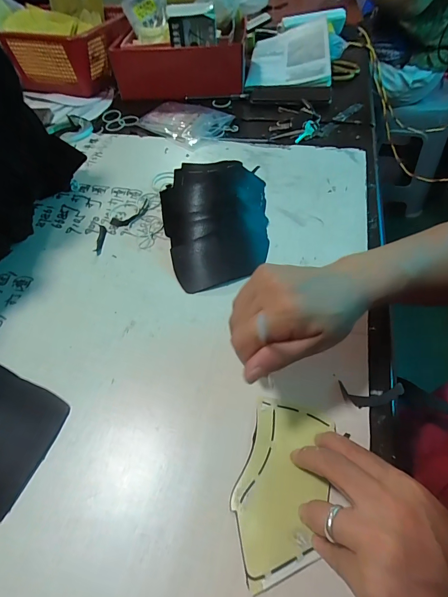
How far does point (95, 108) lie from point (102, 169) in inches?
9.48

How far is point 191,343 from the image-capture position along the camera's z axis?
353 millimetres

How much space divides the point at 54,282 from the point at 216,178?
256 mm

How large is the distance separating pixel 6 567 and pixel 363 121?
30.77 inches

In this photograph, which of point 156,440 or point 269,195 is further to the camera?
point 269,195

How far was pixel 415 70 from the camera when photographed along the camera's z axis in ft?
3.65

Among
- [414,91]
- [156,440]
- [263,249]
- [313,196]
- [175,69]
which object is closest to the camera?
[156,440]

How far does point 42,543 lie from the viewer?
0.25 m

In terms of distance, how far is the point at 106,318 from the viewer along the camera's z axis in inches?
14.82

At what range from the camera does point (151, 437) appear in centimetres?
29.4

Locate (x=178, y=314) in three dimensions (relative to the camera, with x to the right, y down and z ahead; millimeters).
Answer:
(-53, 19, 376)

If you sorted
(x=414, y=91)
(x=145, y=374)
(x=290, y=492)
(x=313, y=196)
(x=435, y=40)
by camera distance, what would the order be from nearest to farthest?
(x=290, y=492)
(x=145, y=374)
(x=313, y=196)
(x=435, y=40)
(x=414, y=91)

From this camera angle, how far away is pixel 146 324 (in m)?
0.37

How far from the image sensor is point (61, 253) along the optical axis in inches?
17.58

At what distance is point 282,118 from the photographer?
2.039 feet

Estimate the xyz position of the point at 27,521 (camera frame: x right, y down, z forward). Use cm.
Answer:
(-15.8, 17.9, 26.1)

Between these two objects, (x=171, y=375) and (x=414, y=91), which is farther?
(x=414, y=91)

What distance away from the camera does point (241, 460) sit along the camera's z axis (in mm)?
276

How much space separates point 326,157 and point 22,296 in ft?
1.64

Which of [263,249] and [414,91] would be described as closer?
[263,249]

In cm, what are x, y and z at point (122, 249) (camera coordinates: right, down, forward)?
(-13.7, -6.7, 44.1)

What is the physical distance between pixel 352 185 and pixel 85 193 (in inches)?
16.61

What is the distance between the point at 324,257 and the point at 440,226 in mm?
125
